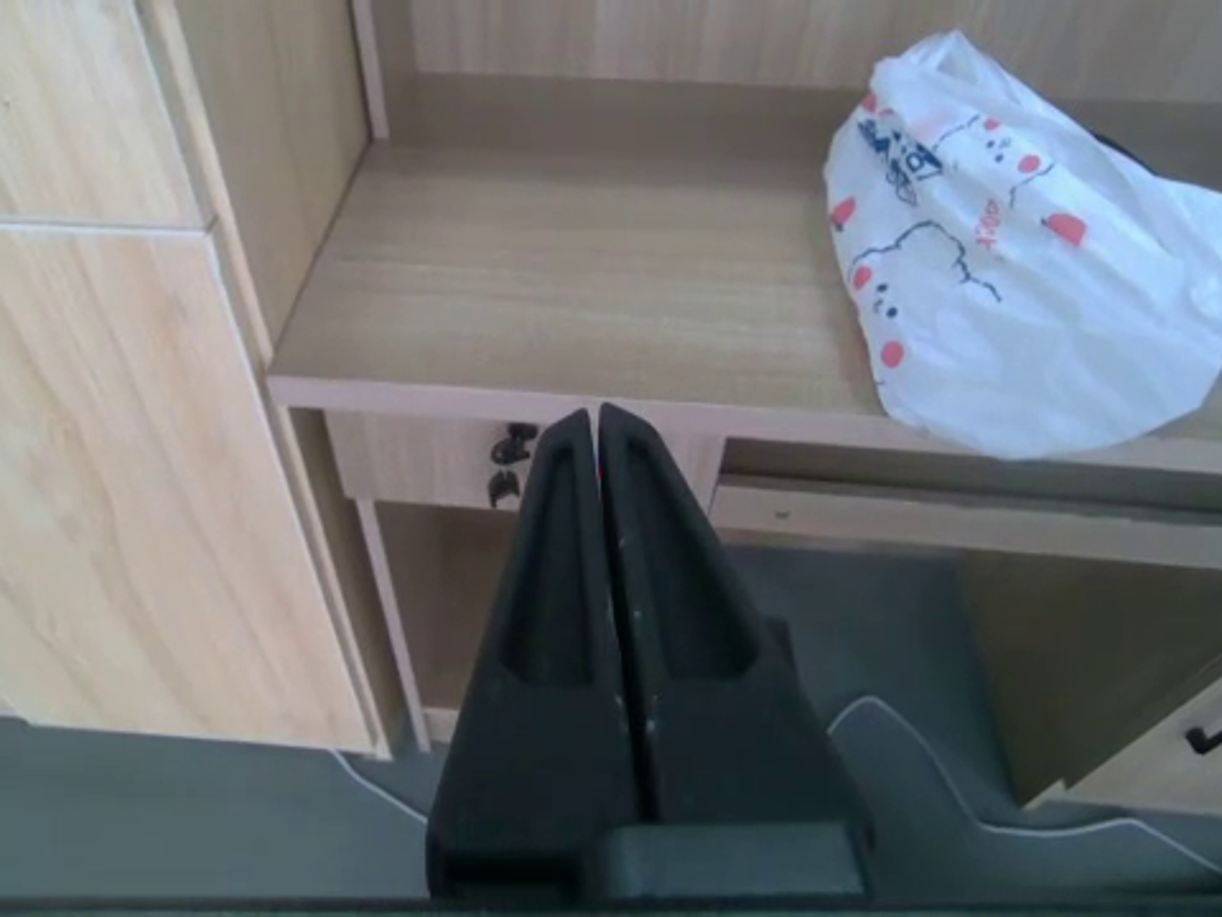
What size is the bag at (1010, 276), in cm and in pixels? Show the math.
Physical size: about 26.9 cm
Edge pixels: (825, 166), (1206, 392)
Size in the image = sqrt((1206 - 825)^2 + (392 - 166)^2) = 443 px
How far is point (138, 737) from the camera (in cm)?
90.7
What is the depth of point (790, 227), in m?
0.613
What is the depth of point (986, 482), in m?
0.581
